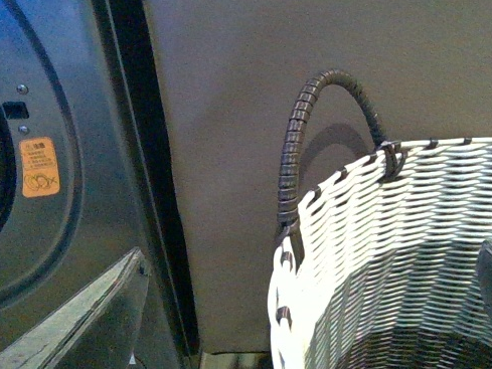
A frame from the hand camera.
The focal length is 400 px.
how should the end effector move to reach the woven basket located at (377, 318), relative to itself
(in centimeters) Positive means left and down and forward. -> [-10.4, 27.9, 20.6]
How far away from the fingertips is the dark arched handle located at (293, 145)? (in centimeters) -> 13.2
